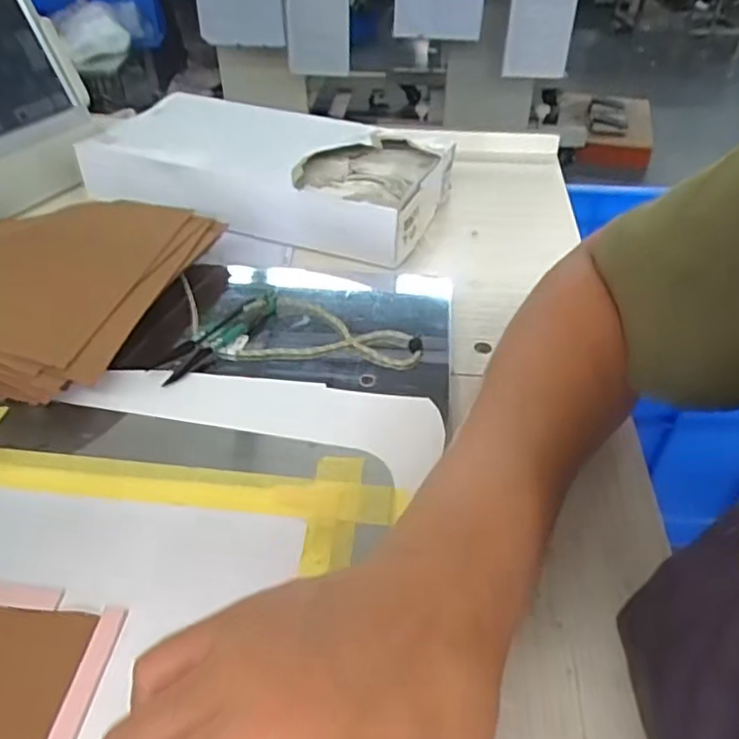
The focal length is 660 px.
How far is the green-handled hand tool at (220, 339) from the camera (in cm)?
42.8
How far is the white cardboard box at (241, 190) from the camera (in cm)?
60.0
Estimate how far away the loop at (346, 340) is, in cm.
43.9
